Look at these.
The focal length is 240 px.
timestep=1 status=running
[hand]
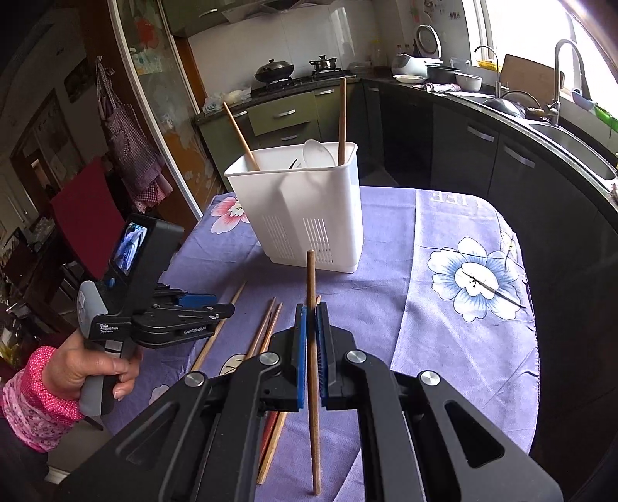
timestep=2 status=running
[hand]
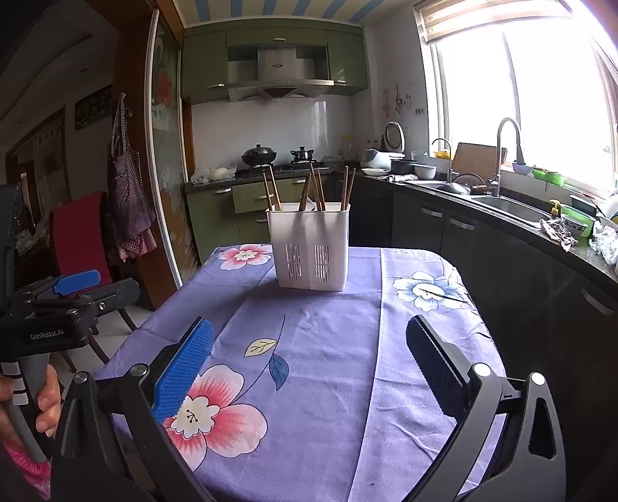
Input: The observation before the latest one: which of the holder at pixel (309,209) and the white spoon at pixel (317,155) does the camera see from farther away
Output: the holder
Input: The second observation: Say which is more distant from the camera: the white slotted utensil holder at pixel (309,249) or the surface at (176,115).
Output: the surface at (176,115)
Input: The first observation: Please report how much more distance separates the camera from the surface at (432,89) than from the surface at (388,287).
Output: 18.3 inches
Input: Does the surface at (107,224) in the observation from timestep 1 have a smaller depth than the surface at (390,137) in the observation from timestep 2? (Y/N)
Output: Y
